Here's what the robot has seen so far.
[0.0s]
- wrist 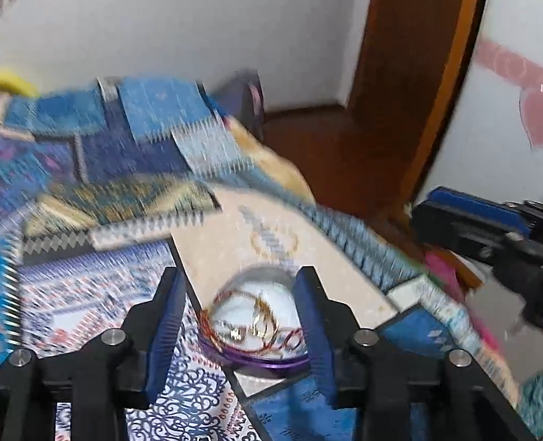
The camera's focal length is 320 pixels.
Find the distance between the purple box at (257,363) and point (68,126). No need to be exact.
Approximately 0.67 meters.

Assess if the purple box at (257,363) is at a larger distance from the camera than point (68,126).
No.

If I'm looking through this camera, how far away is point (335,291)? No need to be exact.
Approximately 0.31 meters.

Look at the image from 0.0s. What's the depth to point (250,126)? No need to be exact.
Approximately 1.45 meters.

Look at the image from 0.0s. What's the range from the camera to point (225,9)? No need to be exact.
Approximately 1.31 meters.

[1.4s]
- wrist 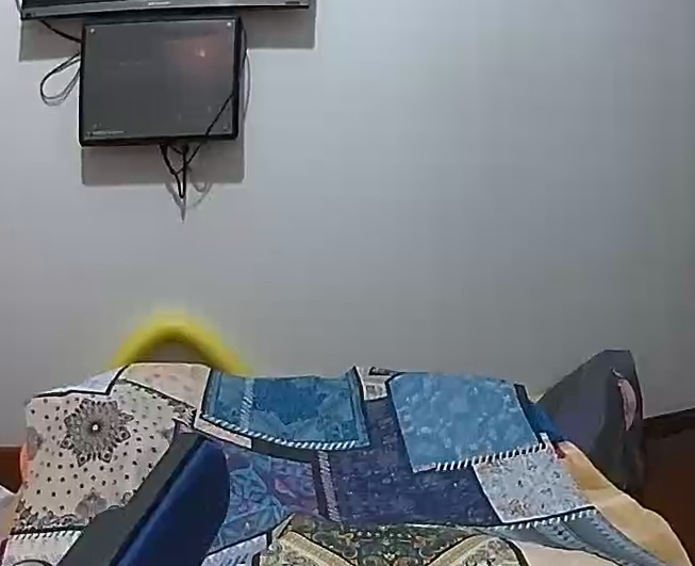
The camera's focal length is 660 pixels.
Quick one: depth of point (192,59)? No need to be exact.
Approximately 1.44 meters.

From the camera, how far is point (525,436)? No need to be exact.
Approximately 0.92 meters.

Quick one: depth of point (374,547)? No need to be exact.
Approximately 0.57 meters.

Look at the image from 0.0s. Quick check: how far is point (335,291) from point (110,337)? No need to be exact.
Approximately 0.26 meters.

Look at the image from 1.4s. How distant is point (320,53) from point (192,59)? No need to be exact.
Approximately 0.32 meters.

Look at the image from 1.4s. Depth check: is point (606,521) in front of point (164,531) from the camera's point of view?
No.

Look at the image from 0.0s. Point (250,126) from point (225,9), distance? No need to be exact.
Approximately 0.60 meters.

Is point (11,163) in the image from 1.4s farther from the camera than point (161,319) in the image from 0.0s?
Yes.

